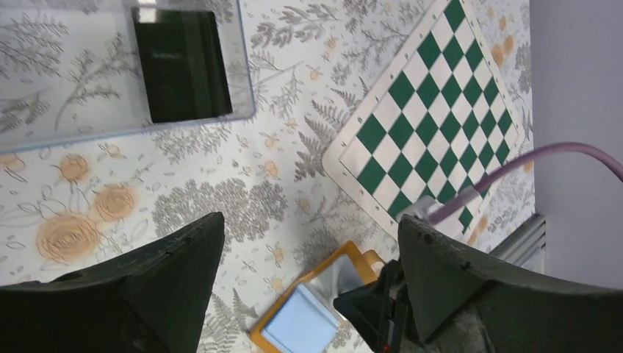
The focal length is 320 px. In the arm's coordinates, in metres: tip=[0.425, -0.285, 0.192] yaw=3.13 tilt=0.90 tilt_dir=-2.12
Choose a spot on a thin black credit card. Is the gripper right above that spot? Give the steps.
Thin black credit card: pixel (180, 62)
Spot straight below the gripper: (208, 179)
Offset right in the picture ≈ -0.024 m
Offset up in the picture ≈ 0.098 m
Picture right, in the arm's axes = (cos(yaw), sin(yaw)) = (cos(3.13), sin(3.13)) = (-1.000, 0.012)
Picture up, in the arm's axes = (-sin(yaw), cos(yaw)) = (-0.012, -1.000)
Move = offset right × picture right + offset up × picture up = -0.024 × (-1.000, 0.012) + 0.098 × (-0.012, -1.000) = (0.023, -0.098) m
Target = tip + move = (0.425, -0.285) + (0.023, -0.098) = (0.448, -0.383) m
Distance to move = √(0.023² + (-0.098)²) = 0.101 m
Lined up (within 0.02 m)? 0.101 ≥ 0.02, so no
